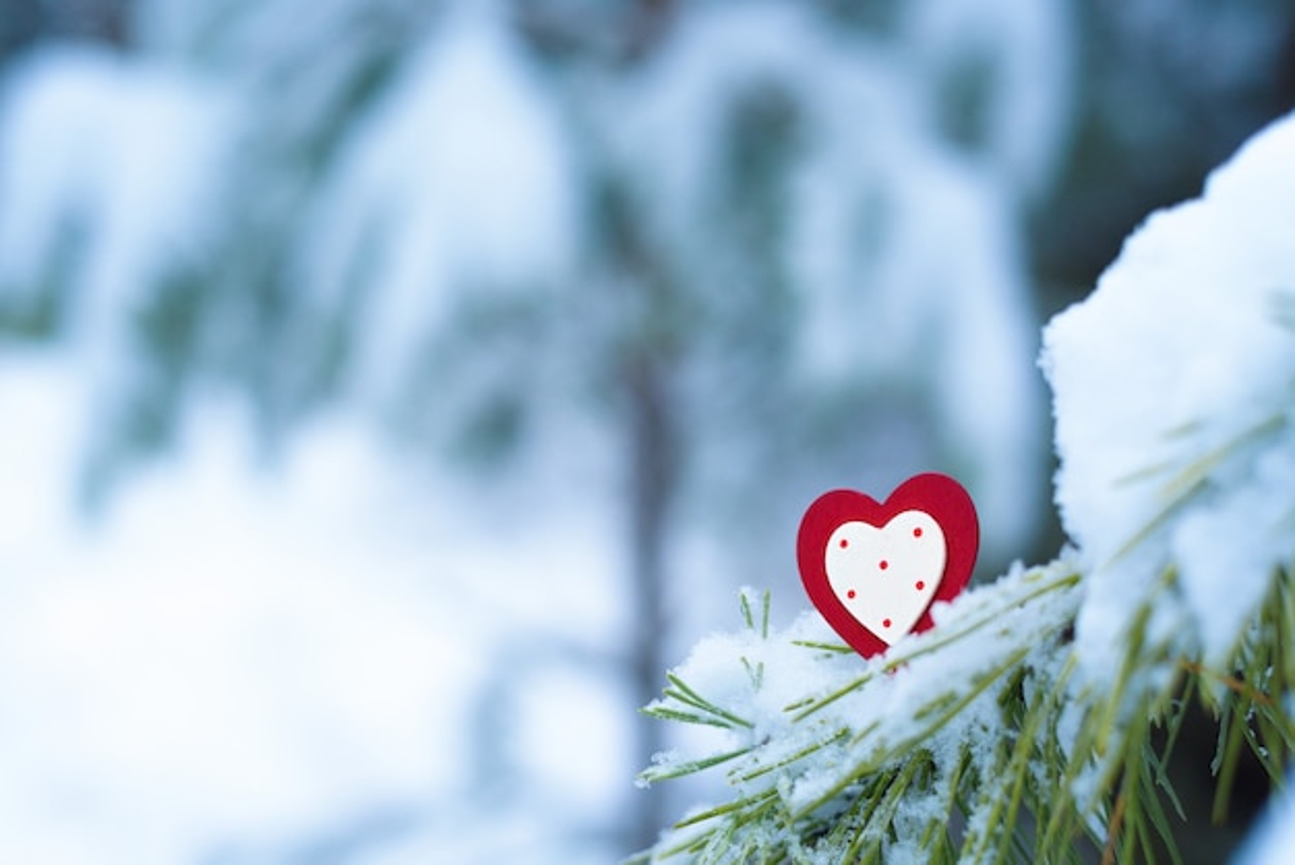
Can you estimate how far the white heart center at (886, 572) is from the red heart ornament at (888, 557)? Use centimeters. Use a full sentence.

The real-world distance between the red heart ornament at (888, 557) and the white heart center at (886, 572) is approximately 0.5 centimetres.

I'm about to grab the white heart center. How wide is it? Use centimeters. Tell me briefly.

Edge to edge, the white heart center spans 2.6 centimetres.

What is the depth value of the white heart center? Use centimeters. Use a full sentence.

The range from the camera to the white heart center is 39.9 centimetres.

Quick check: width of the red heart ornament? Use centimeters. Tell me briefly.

The width of the red heart ornament is 4.0 centimetres.

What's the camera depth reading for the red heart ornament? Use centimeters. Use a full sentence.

The camera sees the red heart ornament at a depth of 40.3 centimetres.

